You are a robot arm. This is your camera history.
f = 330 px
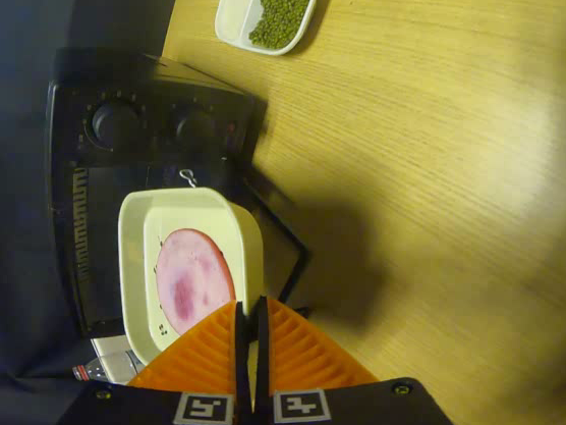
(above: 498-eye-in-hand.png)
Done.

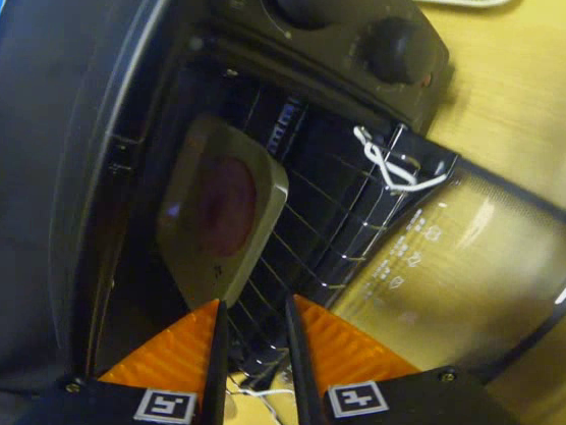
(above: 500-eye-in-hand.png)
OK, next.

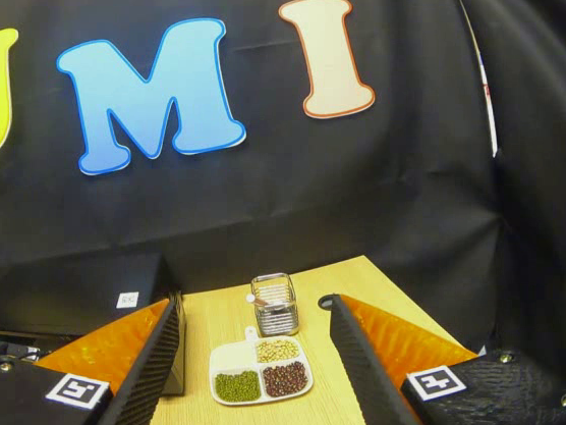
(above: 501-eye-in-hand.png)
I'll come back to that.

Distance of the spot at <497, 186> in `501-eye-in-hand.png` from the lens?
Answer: 722 millimetres
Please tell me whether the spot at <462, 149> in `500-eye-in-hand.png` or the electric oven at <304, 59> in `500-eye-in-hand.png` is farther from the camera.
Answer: The spot at <462, 149> in `500-eye-in-hand.png`
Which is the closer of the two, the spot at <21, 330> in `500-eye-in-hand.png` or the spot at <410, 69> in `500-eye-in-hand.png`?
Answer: The spot at <410, 69> in `500-eye-in-hand.png`
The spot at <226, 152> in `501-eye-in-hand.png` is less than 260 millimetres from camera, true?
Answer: No
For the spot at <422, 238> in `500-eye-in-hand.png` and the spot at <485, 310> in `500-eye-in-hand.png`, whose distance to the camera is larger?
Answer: The spot at <422, 238> in `500-eye-in-hand.png`
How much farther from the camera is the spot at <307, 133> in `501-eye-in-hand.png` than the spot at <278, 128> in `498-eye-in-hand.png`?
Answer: 371 millimetres
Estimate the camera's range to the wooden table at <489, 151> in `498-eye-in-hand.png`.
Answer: 152 millimetres
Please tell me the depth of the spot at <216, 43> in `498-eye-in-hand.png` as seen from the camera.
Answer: 326 millimetres
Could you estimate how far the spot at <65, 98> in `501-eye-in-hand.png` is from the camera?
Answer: 499 millimetres
